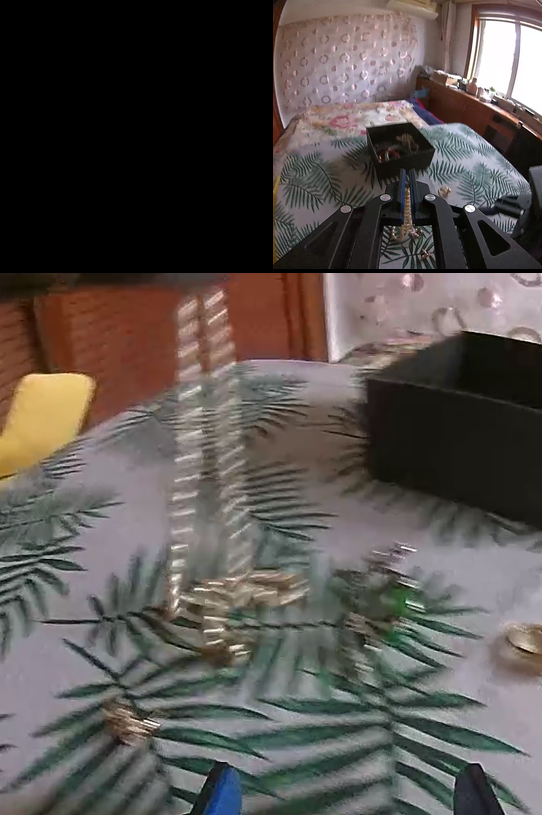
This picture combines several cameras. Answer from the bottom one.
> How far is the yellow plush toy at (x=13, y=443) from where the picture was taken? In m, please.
0.596 m
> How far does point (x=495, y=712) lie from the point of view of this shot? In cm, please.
14.3 cm
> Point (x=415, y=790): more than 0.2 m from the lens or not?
no
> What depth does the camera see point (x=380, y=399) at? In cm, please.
23.7 cm
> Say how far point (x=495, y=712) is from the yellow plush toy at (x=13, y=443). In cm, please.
63.0 cm
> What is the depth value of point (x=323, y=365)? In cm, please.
45.9 cm
